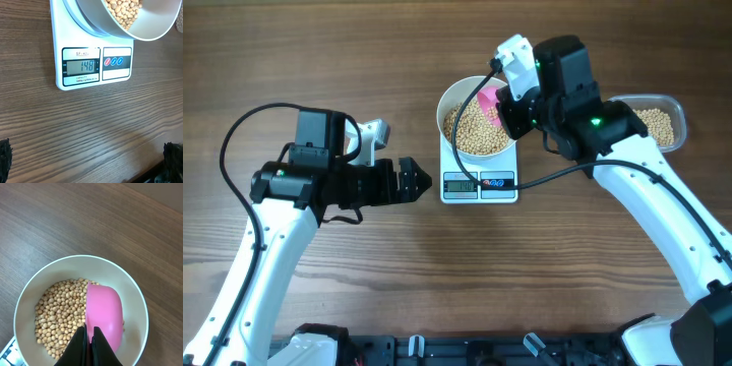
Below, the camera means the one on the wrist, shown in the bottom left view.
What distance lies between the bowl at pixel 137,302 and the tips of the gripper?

141 mm, roughly.

